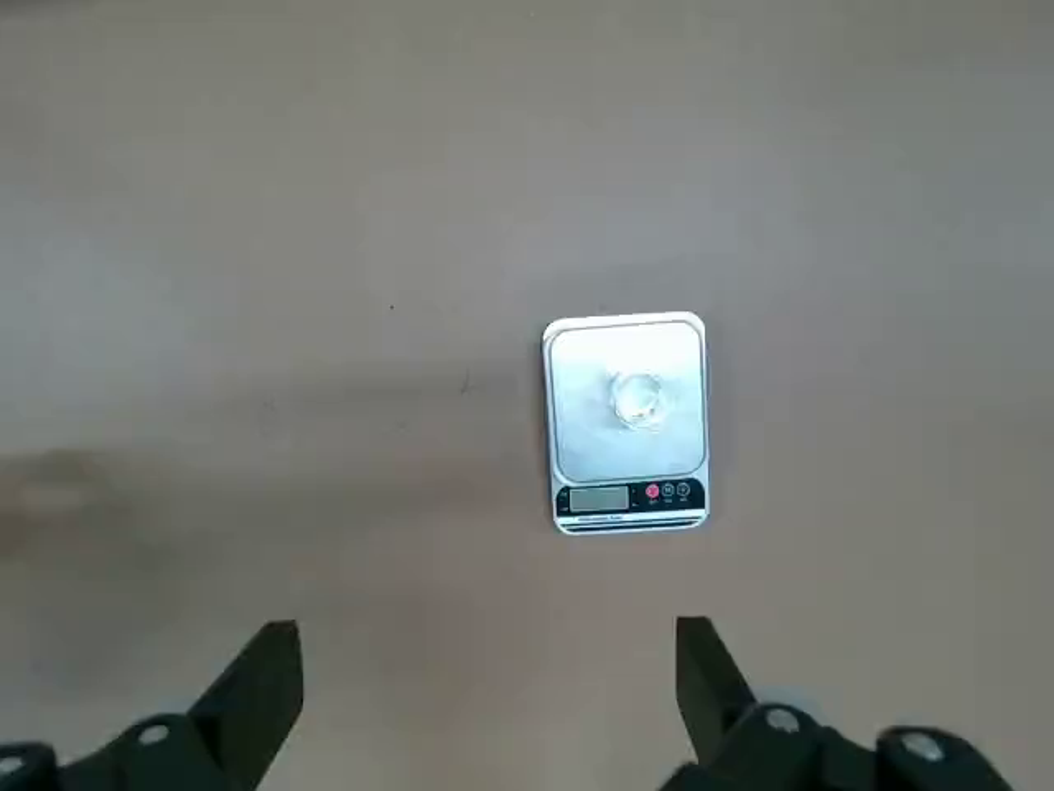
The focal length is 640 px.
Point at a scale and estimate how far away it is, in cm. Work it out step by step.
Position in the image: (623, 374)
Endpoints: (622, 317), (634, 529)
Size in the image = √((634 - 622)² + (529 - 317)²) = 212 px
Physical size ≈ 19.8 cm
Distance from the camera = focal length · physical size / size in the image = 640 · 19.8 / 212 = 59.8 cm
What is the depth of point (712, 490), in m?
0.611
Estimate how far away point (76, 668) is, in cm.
64.1
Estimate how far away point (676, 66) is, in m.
0.563
